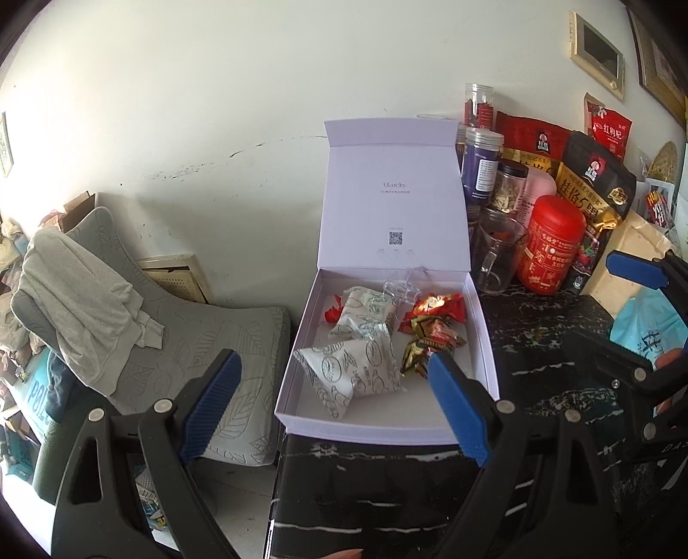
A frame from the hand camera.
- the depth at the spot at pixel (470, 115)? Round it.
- Estimated at 0.38 m.
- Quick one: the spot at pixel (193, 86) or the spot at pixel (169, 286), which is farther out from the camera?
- That would be the spot at pixel (169, 286).
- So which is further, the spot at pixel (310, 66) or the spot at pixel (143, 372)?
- The spot at pixel (143, 372) is the farther one.
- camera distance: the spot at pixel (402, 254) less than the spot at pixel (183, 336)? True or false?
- true
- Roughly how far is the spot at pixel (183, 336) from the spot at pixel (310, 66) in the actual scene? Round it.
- 0.78 m or so.
